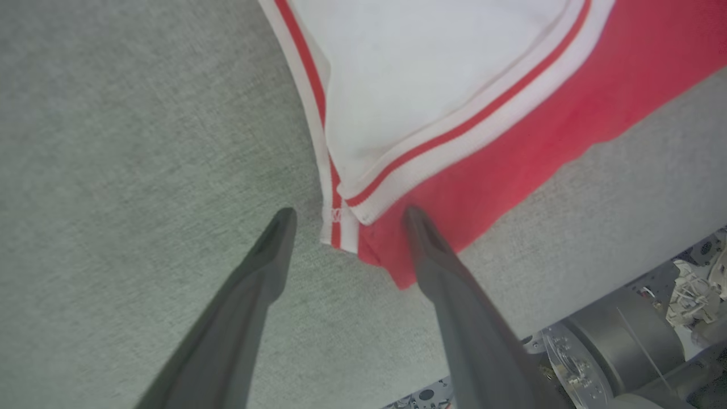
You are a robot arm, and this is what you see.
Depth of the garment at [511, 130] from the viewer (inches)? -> I'd estimate 4.2 inches.
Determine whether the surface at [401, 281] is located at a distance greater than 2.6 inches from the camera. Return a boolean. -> true
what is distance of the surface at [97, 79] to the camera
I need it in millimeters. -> Its depth is about 92 millimeters.
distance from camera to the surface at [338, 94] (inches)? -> Approximately 3.9 inches.
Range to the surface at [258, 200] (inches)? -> I'd estimate 4.4 inches.
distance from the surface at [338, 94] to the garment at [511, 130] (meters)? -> Approximately 0.068 meters.
